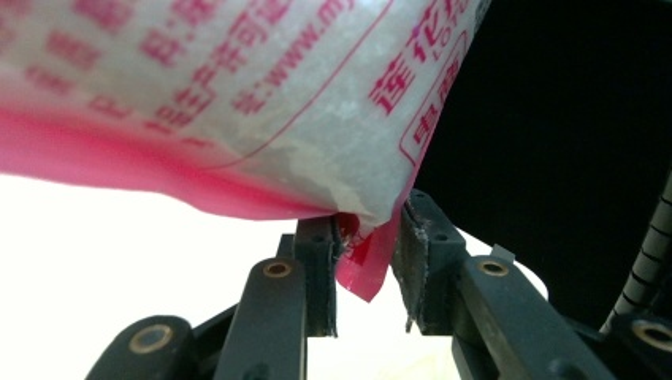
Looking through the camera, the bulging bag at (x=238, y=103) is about 5.2 cm away.
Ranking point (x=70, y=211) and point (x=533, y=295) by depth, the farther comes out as point (x=70, y=211).
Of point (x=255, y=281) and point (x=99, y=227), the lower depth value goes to point (x=255, y=281).
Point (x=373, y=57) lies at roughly 5.8 cm from the camera.
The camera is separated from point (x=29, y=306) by 14.1 cm.
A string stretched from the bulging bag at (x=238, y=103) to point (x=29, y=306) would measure 15.5 cm.
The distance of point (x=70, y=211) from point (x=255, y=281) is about 18.6 cm.
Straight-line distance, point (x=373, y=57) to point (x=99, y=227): 19.5 cm.
